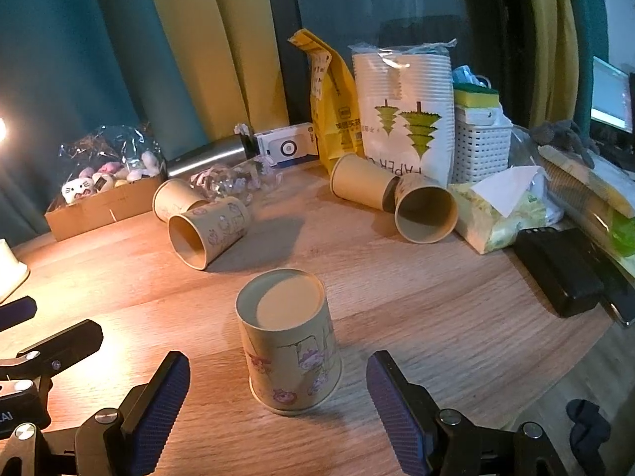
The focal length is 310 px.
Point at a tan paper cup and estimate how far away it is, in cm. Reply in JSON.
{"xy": [290, 340], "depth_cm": 16.5}
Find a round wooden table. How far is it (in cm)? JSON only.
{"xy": [432, 310], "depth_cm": 25.3}
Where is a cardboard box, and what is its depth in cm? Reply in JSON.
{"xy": [102, 206], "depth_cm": 49.6}
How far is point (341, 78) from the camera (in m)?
0.403
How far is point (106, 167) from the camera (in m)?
0.499
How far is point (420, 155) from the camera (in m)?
0.347
